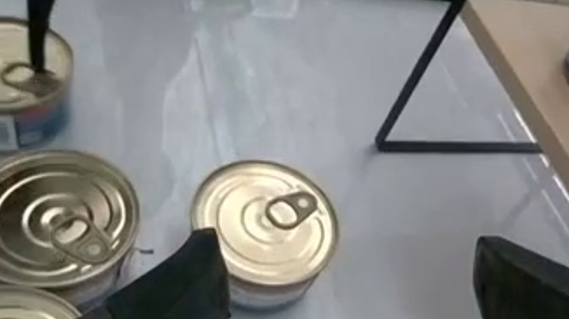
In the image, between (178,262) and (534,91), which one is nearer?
(178,262)

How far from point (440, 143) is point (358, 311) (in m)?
0.180

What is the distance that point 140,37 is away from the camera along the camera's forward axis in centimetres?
47.0

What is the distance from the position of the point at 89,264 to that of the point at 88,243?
0.041 ft

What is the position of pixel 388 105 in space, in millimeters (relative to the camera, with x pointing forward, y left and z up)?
(492, -92, 48)

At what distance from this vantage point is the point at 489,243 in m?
0.100

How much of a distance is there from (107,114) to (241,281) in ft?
0.576

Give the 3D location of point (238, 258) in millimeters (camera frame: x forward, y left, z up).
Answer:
(309, 25, -54)

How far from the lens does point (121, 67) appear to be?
1.448 feet

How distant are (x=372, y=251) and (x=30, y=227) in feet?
0.702

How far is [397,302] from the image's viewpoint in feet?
1.189

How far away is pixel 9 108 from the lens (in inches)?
13.26

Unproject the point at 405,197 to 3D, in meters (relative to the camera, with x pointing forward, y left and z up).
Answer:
(0.426, -0.093, -0.029)

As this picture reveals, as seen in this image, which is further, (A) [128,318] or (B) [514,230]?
(B) [514,230]

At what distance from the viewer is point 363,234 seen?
0.392m

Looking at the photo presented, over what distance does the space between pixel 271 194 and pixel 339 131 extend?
134 millimetres

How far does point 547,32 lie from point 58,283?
0.308m

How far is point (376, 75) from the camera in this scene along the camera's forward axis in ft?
1.686

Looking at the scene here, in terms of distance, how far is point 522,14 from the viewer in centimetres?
34.1

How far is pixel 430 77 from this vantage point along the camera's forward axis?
535 millimetres

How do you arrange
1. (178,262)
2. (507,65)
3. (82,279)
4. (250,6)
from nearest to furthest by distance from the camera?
1. (178,262)
2. (82,279)
3. (507,65)
4. (250,6)

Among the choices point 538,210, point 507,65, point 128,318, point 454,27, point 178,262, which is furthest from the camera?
point 454,27

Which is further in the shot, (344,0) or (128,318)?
(344,0)
